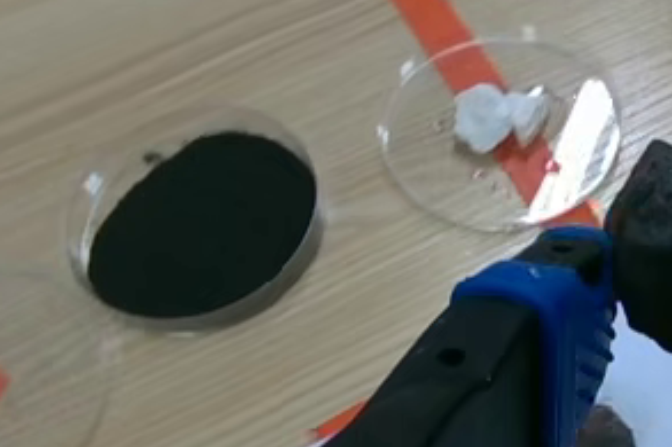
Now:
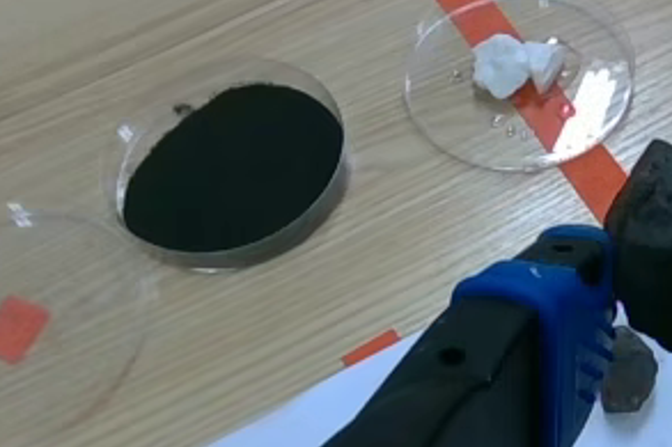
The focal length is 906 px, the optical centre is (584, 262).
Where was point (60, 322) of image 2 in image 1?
[19, 388]
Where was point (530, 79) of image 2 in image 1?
[513, 132]
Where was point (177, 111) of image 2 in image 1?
[147, 160]
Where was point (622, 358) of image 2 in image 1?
[599, 443]
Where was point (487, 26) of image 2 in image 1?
[470, 72]
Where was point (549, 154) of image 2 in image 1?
[531, 214]
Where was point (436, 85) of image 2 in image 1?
[416, 136]
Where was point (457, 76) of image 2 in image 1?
[438, 126]
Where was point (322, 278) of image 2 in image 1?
[291, 344]
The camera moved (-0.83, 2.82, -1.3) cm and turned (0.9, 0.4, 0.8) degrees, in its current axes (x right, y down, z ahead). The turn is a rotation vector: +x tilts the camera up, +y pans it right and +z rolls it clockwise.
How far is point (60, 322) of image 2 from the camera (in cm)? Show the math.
Same point in image 1: (19, 388)
Lens distortion: too large to triangulate
Estimated depth ≈ 30.2 cm
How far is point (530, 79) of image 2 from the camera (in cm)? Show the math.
Same point in image 1: (513, 132)
Lens distortion: small
Without the rotation = (513, 132) rotated by (-0.9, -0.4, -0.8) degrees = (505, 147)
Parallax in y = 147 - 79 = 68 px
Pixels from centre = 147 - 262 = -115 px
Depth = (focal length · move down - pixels from centre · move ahead) / parallax = (906 · 2.82 - (-115) · (-1.3)) / 68 = (2554.92 - 149.5) / 68 = 2405.42 / 68 = 35.4 cm
